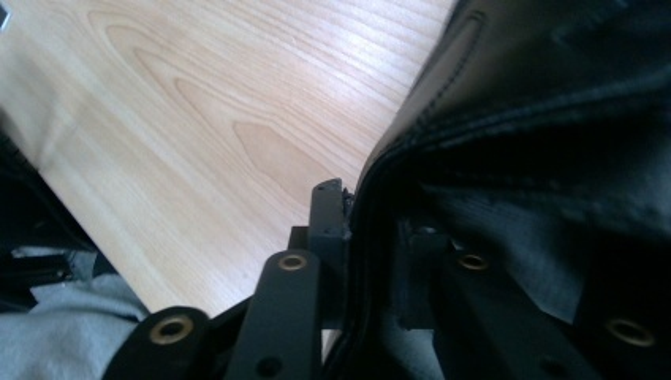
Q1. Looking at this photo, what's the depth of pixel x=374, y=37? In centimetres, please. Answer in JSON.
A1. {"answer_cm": 16.9}

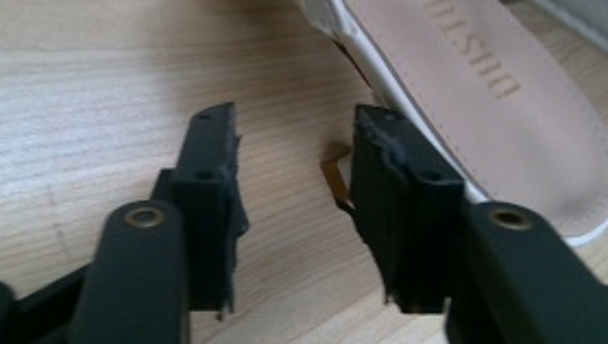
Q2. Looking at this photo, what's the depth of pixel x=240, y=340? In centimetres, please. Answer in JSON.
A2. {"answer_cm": 13.3}

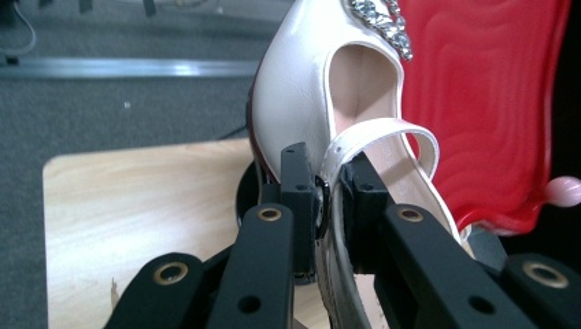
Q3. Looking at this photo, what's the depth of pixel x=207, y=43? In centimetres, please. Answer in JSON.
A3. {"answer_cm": 146.1}

